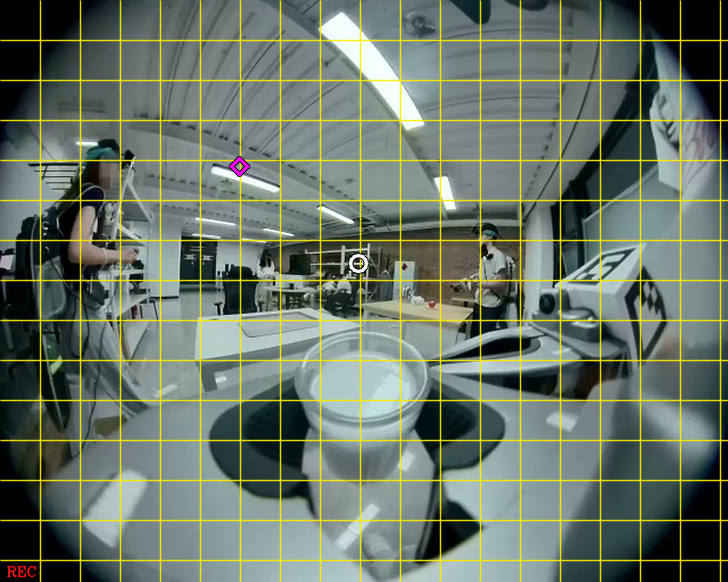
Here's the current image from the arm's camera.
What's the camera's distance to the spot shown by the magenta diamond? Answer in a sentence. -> Seen from the camera, the spot shown by the magenta diamond lies at a depth of 2.06 m.
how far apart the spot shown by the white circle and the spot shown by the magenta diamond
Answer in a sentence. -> As the crow flies, the spot shown by the white circle to the spot shown by the magenta diamond is 3.44 m.
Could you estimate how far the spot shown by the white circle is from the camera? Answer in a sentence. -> From where the picture was taken, the spot shown by the white circle is about 4.64 m away.
